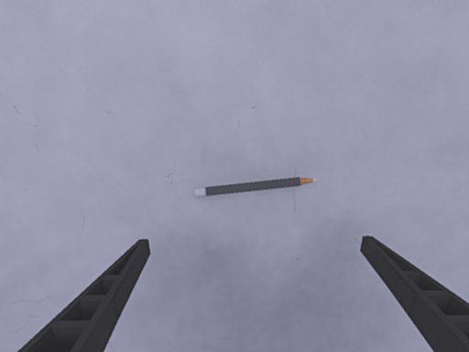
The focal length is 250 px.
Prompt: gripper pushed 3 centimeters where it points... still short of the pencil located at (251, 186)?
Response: Yes.

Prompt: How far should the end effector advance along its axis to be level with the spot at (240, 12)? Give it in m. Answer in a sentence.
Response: Along where the gripper points, the separation between its tips and the spot at (240, 12) is 0.065 meters.

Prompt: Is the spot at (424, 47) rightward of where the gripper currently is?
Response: Yes.

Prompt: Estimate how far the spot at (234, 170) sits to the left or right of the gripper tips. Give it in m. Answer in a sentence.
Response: The sideways correction needed to align the end effector with the spot at (234, 170) is 0.010 meters to the left.

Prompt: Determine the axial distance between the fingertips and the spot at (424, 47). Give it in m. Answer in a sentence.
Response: The remaining forward travel before the fingers are even with the spot at (424, 47) is 0.067 meters.

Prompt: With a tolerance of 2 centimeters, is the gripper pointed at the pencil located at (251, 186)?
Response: Yes.

